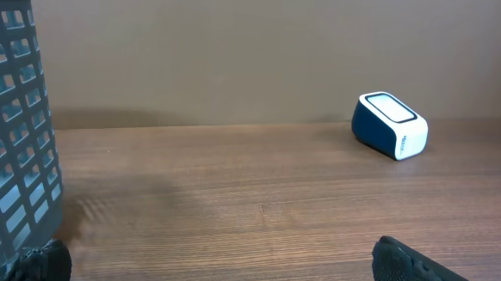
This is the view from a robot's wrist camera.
[request] What lateral offset do the fingertips have to make up to be aligned with the basket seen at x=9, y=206 in inches?
[reply] left 7.5
[request] Determine if the end effector, advanced 2 in along its pointing direction, would still be short of the basket. Write 1 for yes and 0 for no.
[reply] 1
